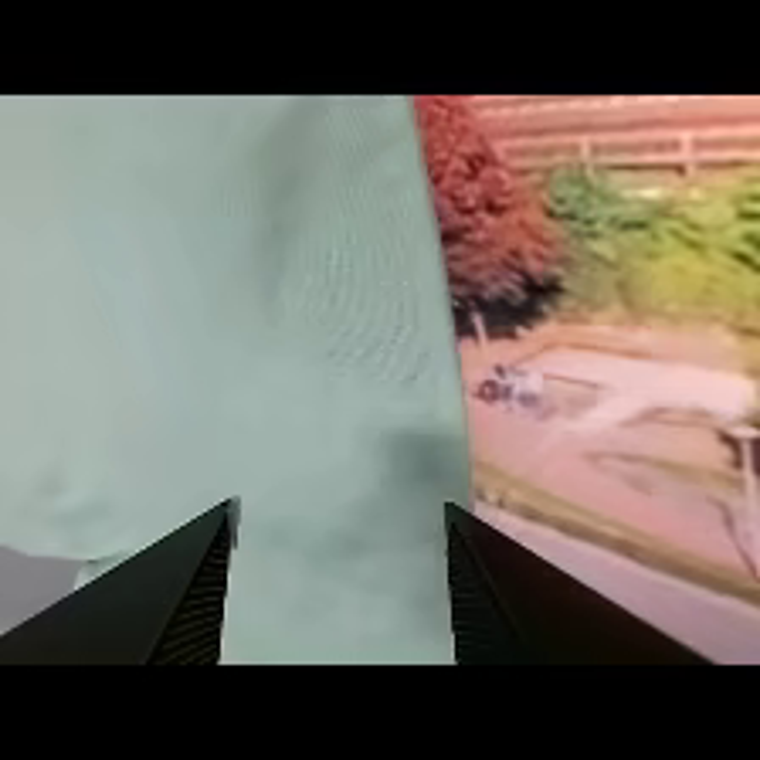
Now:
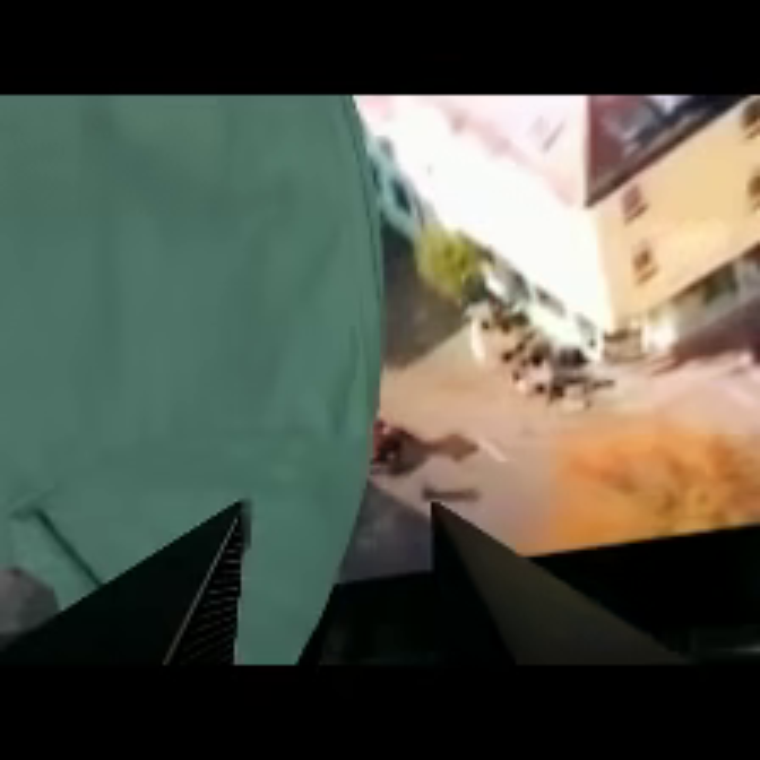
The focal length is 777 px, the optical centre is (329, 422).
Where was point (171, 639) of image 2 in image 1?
on the gripper
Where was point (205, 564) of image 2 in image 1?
on the gripper
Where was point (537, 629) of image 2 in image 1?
on the gripper
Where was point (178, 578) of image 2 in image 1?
on the gripper
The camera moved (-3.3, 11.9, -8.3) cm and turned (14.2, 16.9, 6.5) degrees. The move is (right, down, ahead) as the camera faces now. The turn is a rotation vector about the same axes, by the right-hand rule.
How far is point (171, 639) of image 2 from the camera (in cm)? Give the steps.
Match in image 1: it moves with the camera, so can't triangulate
Estimated depth ≈ 11.1 cm
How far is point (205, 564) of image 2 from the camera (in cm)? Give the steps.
Match in image 1: it moves with the camera, so can't triangulate
Estimated depth ≈ 13.0 cm
